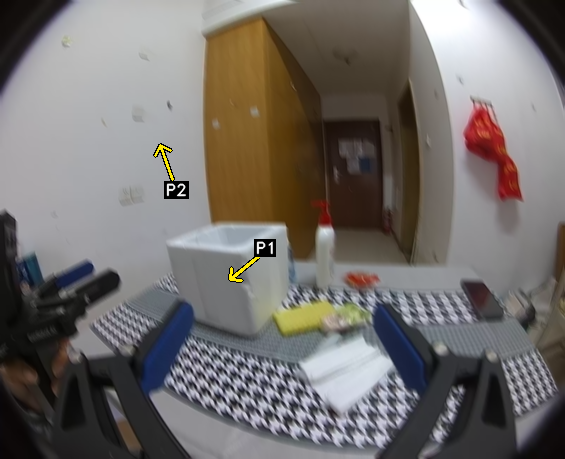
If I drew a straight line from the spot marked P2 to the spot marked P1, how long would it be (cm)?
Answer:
It comes to 135.0 cm.
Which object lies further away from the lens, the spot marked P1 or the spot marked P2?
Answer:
The spot marked P2.
